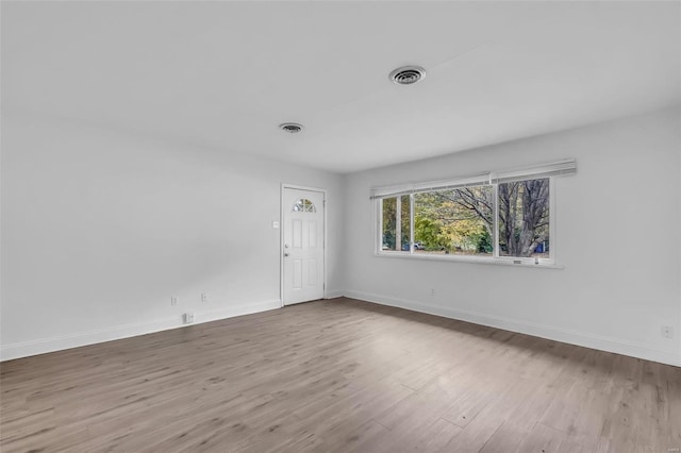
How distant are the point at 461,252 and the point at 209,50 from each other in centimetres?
408

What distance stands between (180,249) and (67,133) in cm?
176

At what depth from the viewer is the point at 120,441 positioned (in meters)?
1.84

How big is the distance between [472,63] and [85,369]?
4206 mm

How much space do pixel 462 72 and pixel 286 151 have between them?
9.34 ft

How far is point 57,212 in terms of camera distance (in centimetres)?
334

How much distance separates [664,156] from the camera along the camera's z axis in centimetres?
305

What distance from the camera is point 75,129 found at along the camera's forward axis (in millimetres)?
3445

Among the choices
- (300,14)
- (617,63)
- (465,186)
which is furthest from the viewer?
(465,186)

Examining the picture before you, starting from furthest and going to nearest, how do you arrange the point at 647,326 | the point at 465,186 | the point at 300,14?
the point at 465,186
the point at 647,326
the point at 300,14

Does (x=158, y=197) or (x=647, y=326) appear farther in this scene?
(x=158, y=197)

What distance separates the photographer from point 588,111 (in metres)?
3.06

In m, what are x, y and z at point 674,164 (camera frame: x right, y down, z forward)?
(3.27, -0.61, 3.00)

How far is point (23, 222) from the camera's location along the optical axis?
3.16 meters

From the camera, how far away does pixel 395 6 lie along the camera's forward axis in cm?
168

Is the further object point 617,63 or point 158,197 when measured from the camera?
point 158,197

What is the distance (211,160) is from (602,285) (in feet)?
16.9

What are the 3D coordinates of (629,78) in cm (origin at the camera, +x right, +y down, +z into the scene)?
(228, -117, 242)

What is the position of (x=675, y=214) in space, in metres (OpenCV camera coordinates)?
(3.27, -0.12, 2.99)

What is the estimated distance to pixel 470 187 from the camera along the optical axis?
4.56m

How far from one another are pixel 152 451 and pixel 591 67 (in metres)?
3.84

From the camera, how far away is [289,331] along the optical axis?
3945mm

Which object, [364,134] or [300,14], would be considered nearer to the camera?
[300,14]
